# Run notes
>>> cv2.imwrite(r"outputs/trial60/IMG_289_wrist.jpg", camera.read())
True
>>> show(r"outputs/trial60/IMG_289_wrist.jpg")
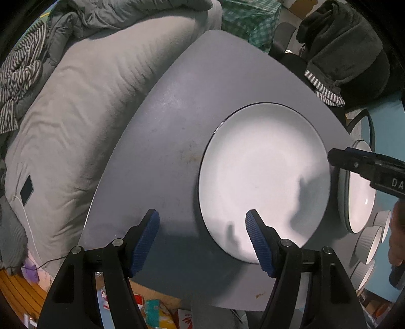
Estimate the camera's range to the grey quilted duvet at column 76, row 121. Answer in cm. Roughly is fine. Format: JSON {"result_cm": 36}
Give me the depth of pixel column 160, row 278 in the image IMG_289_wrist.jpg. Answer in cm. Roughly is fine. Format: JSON {"result_cm": 15}
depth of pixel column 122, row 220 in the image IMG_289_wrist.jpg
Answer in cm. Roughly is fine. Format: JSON {"result_cm": 15}
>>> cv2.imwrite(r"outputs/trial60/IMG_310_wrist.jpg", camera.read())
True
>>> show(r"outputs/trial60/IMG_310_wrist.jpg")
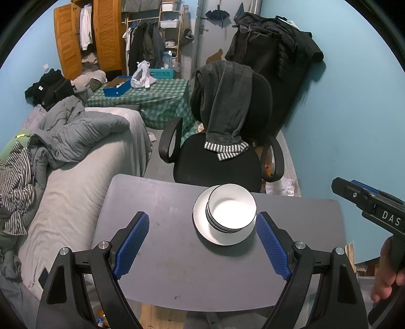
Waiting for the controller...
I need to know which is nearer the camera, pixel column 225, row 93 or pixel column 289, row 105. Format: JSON {"result": "pixel column 225, row 93"}
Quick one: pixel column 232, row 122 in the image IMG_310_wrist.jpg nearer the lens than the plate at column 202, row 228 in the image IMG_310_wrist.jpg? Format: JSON {"result": false}
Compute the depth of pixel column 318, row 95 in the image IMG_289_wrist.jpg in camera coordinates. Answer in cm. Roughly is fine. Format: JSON {"result_cm": 45}
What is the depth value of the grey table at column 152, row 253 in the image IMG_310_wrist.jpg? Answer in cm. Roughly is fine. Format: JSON {"result_cm": 36}
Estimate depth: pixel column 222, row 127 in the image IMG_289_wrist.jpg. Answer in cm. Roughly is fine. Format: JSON {"result_cm": 13}
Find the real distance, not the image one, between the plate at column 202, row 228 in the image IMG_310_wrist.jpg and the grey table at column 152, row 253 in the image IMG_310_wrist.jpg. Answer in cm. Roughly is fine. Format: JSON {"result_cm": 16}
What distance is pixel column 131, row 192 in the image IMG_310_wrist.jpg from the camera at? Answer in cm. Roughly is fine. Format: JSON {"result_cm": 45}
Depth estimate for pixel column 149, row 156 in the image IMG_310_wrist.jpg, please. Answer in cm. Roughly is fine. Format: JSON {"result_cm": 136}
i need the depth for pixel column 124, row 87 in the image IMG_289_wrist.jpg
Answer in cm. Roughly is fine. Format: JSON {"result_cm": 41}
